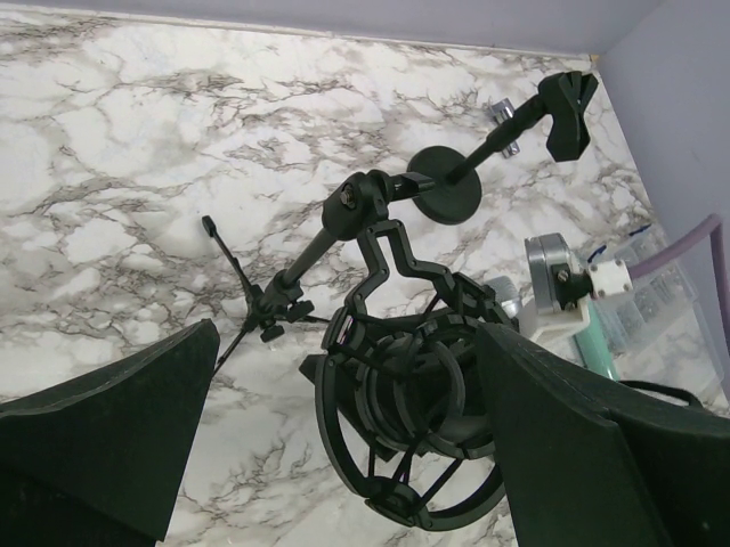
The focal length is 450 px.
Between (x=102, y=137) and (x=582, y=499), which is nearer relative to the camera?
(x=582, y=499)

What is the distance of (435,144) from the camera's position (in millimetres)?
611

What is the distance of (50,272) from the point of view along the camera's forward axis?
0.39m

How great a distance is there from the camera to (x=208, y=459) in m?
0.40

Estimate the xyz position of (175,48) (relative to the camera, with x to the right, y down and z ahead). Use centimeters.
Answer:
(-21.7, -25.9, 49.7)

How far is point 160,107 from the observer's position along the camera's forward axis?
0.47m

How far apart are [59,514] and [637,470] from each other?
3.54 inches

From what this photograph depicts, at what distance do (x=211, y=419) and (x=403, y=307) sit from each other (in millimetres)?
238

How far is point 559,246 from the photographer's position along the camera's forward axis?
0.826ft

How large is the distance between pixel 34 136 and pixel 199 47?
0.659 ft

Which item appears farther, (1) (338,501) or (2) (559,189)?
(2) (559,189)

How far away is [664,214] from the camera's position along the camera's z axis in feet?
2.56

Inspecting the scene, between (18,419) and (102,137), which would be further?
(102,137)

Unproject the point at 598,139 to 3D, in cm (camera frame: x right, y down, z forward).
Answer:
(39.6, -24.0, 76.2)

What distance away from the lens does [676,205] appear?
2.512 ft

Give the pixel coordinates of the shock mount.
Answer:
(399, 422)

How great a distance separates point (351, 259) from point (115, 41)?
0.34 meters

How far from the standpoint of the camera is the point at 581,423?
0.254 ft
